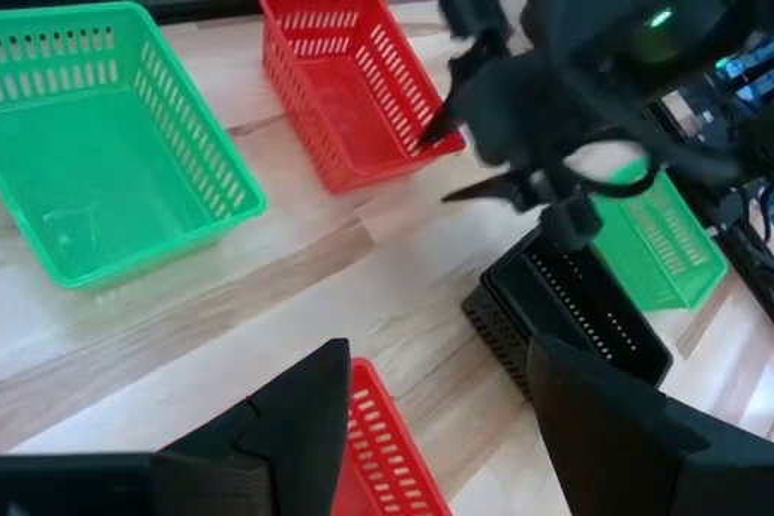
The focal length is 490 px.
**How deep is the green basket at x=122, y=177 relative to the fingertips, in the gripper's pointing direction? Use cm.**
21.0 cm.

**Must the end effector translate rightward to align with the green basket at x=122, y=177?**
No.

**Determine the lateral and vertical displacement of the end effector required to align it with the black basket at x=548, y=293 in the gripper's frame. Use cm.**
Right: 12.7 cm / down: 10.9 cm.

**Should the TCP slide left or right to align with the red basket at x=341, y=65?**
Left.

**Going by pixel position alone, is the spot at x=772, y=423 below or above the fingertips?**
Below.

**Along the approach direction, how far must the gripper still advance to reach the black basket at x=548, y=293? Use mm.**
310 mm.

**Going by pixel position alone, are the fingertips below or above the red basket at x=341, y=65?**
Below.

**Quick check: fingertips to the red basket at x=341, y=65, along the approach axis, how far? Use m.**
0.376 m.

